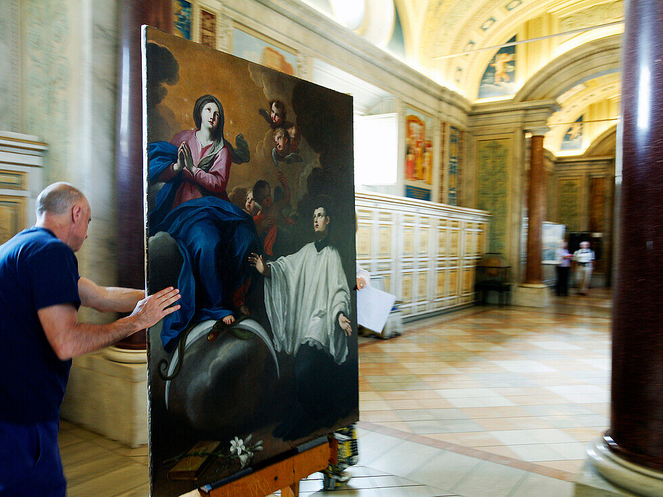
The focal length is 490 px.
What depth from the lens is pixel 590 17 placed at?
11633 mm

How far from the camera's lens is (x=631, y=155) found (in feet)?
7.29

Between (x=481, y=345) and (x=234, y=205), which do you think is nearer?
(x=234, y=205)

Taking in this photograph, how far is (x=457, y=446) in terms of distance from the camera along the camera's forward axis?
3647mm

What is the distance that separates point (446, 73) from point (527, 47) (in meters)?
2.59

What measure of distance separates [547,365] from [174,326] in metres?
5.73

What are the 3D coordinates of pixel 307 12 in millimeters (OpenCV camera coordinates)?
(-349, -3355, 6947)

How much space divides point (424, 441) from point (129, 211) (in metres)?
2.75

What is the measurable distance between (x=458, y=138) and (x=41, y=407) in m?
11.9

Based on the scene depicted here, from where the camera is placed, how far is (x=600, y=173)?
18803mm

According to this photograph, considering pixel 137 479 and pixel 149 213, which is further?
pixel 137 479

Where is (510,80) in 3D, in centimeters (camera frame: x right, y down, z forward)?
(454, -427, 1242)

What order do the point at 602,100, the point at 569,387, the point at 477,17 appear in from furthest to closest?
the point at 602,100
the point at 477,17
the point at 569,387

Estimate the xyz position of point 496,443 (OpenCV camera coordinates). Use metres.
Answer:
(1.26, 1.49, 3.74)

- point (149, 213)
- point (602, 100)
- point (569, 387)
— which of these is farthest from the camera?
point (602, 100)

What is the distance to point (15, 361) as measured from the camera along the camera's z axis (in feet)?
5.75

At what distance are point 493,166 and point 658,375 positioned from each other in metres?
11.2

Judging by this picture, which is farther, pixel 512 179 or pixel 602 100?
pixel 602 100

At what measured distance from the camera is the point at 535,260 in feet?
40.1

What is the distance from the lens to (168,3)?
141 inches

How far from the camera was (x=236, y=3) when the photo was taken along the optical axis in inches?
231

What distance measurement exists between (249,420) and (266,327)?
38 cm

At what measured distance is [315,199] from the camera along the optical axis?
2.37 m
